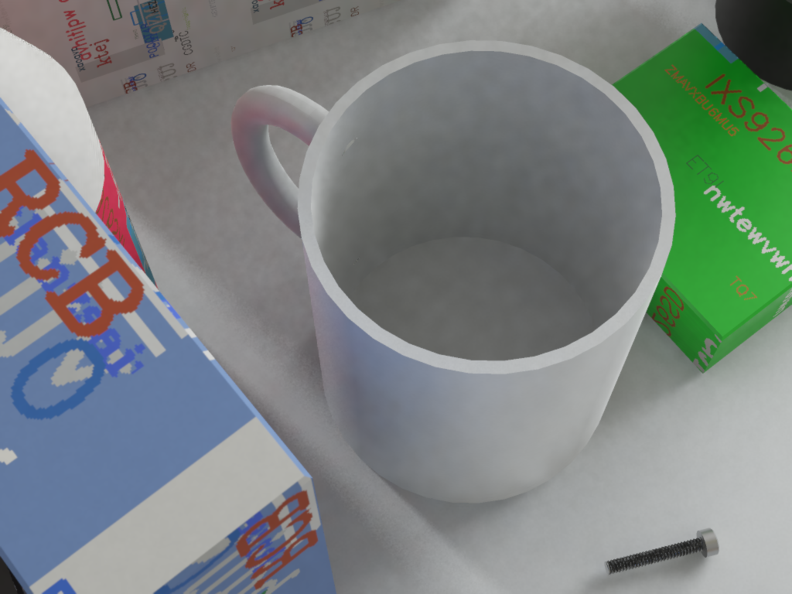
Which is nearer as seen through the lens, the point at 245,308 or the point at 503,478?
the point at 503,478

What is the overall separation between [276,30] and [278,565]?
25.9 cm

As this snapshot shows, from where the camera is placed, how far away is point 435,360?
11.34 inches

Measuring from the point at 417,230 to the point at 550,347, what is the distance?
52mm

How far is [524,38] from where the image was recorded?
44.5cm

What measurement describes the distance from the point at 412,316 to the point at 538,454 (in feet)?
0.226

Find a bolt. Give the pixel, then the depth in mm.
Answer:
(667, 552), 370 mm

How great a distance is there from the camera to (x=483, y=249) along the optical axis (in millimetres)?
409

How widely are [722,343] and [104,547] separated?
233 mm

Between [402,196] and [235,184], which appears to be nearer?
[402,196]

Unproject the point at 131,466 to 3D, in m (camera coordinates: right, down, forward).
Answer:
(-0.037, 0.024, 0.190)

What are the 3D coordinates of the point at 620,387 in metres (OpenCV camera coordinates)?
(0.066, 0.026, 0.395)

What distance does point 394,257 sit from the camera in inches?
16.06

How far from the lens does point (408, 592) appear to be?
37.1 centimetres

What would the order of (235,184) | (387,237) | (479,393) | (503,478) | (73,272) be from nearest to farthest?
1. (73,272)
2. (479,393)
3. (503,478)
4. (387,237)
5. (235,184)

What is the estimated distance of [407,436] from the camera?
338 millimetres

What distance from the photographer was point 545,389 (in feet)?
0.990

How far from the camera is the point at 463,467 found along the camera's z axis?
35.0cm
